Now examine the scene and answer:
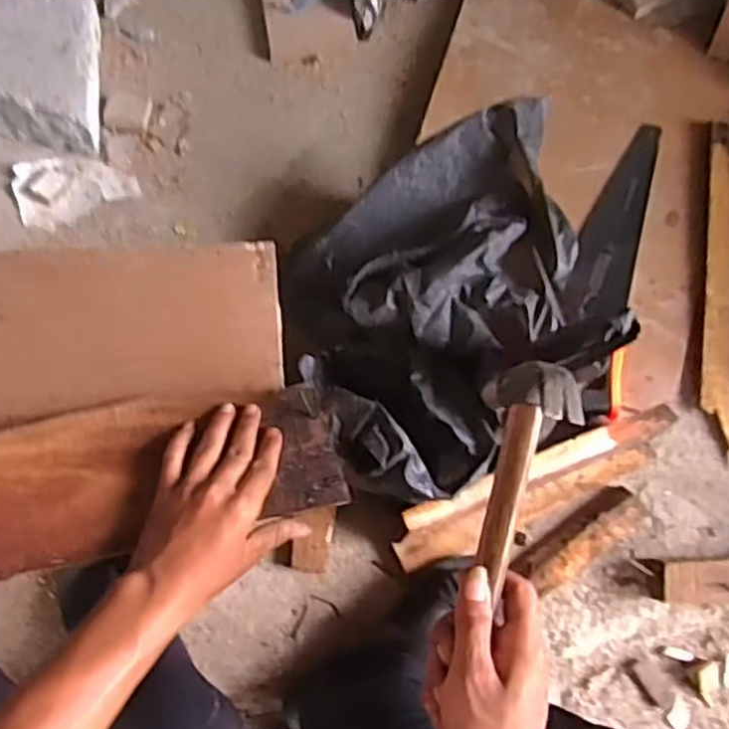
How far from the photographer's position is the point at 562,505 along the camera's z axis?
2.650 feet

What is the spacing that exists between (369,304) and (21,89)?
1.658ft

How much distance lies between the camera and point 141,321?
60.3 centimetres

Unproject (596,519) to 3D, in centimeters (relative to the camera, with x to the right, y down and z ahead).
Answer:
(24.7, 17.5, 80.3)

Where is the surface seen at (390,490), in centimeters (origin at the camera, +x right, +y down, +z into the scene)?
(2.1, 11.8, 64.7)

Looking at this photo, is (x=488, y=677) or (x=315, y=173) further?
(x=315, y=173)

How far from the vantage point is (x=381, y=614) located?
2.458ft

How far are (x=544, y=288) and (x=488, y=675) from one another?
0.450 m

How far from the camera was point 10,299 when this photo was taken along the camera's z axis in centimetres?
57.6

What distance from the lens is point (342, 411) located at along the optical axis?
2.048 ft

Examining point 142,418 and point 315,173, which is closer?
point 142,418

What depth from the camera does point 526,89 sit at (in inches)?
39.03

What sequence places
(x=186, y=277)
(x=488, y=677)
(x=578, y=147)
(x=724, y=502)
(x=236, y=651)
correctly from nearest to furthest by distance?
(x=488, y=677), (x=186, y=277), (x=236, y=651), (x=724, y=502), (x=578, y=147)

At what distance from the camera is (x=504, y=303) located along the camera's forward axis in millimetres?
747

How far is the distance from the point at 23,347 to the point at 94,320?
6.4 centimetres

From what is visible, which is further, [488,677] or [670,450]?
[670,450]

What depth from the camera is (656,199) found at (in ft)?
3.234

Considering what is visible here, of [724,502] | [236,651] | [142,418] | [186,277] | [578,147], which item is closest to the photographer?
[142,418]

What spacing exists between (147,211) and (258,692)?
1.923 ft

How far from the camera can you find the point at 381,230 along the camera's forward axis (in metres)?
0.818

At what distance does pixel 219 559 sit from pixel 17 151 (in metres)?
0.670

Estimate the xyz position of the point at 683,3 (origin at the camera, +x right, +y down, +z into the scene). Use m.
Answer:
(0.408, -0.465, 1.107)

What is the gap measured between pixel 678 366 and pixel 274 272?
1.724 ft
